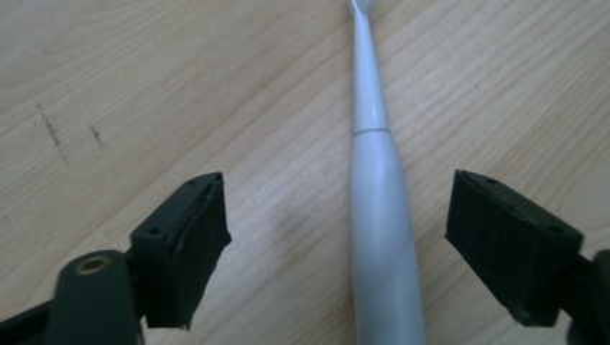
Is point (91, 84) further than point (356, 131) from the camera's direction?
Yes

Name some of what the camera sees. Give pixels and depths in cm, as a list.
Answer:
- white toothbrush (377, 209): 11.8 cm

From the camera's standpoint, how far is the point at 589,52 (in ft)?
0.45

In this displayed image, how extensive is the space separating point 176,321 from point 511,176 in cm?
13.7

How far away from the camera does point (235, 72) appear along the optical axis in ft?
0.52

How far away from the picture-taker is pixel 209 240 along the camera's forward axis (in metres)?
0.09

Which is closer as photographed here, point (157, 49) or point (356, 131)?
point (356, 131)

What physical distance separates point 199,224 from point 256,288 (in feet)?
0.24

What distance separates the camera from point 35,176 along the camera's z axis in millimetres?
165

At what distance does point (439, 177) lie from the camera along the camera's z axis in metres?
0.14

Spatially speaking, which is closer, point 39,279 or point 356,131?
point 356,131

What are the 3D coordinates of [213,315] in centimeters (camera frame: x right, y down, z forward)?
(-4.1, 6.4, 13.9)

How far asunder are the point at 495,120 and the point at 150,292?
146mm

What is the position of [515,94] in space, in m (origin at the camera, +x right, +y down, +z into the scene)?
(0.094, -0.035, 0.138)

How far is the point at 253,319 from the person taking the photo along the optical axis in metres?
0.14

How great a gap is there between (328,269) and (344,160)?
49mm

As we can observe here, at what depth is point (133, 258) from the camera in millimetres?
65

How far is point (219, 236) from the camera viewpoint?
0.09 m
